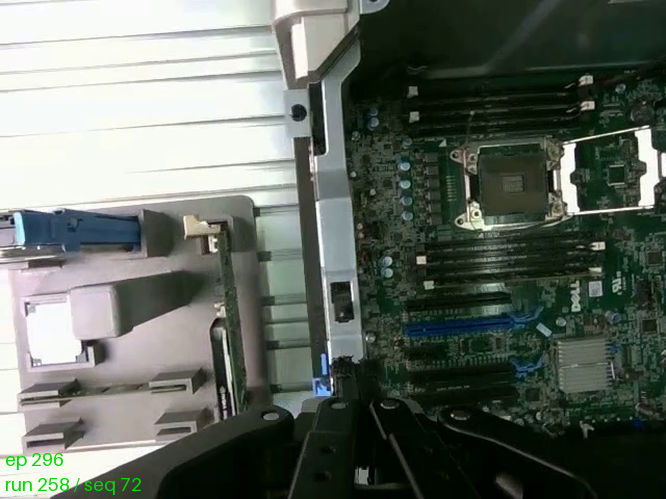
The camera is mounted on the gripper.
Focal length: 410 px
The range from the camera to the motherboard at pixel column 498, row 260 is 0.347 meters.
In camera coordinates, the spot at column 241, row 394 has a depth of 0.312 meters.
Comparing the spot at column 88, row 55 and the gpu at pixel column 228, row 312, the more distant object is the spot at column 88, row 55.
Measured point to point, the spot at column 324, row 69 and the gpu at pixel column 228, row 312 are 0.174 meters apart.
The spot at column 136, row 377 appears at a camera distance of 0.360 meters.
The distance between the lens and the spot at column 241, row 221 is 0.359 meters.
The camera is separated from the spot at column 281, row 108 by 0.359 meters.
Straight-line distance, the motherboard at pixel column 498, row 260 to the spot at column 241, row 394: 0.236 meters.
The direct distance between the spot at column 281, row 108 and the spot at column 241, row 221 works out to 0.105 meters.
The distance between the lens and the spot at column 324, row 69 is 0.205 meters.
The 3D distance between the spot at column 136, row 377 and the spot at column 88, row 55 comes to 0.289 meters.
